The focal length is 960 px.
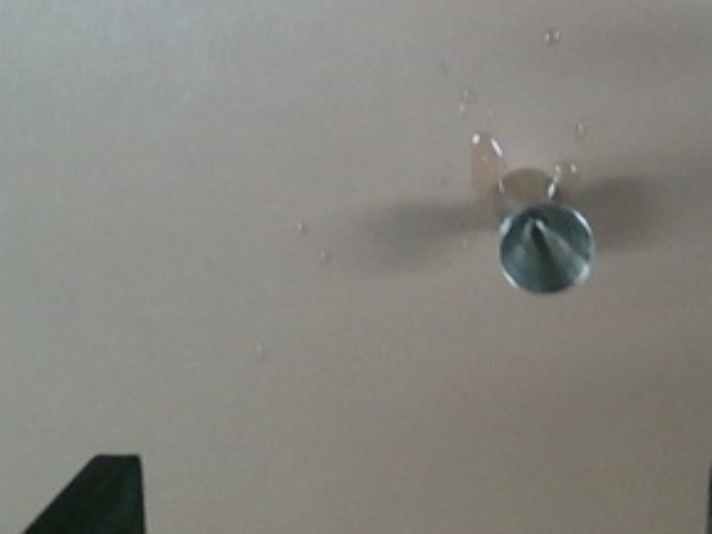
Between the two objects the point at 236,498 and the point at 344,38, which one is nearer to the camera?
the point at 344,38

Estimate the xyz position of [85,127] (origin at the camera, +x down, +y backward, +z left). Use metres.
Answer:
(-0.085, -0.597, 0.161)

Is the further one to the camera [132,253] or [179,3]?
[132,253]

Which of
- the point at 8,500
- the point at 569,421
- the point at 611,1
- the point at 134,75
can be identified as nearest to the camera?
the point at 611,1

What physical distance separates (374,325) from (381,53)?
0.560ft

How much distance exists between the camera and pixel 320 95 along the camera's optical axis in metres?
0.58

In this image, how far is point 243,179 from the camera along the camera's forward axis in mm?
598

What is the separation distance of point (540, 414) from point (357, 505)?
13.4cm

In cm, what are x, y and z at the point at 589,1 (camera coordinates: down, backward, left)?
(-15.9, -55.0, -13.9)

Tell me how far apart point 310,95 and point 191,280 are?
0.14 metres

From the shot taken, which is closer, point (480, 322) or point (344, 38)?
point (344, 38)

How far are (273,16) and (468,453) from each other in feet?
1.00

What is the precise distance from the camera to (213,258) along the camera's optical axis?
24.14 inches

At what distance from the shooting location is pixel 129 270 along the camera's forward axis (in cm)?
62.0

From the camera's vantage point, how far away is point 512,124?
22.63 inches

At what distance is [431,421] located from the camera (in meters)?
0.63

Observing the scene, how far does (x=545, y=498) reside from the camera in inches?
25.26

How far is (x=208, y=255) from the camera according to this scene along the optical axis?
0.61 metres

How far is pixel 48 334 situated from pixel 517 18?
351 mm

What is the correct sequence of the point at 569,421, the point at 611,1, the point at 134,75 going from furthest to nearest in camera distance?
the point at 569,421, the point at 134,75, the point at 611,1

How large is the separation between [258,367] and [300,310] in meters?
0.05

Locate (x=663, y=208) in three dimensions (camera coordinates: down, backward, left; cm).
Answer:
(-3.6, -58.1, -19.2)

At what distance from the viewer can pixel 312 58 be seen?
57.4 cm
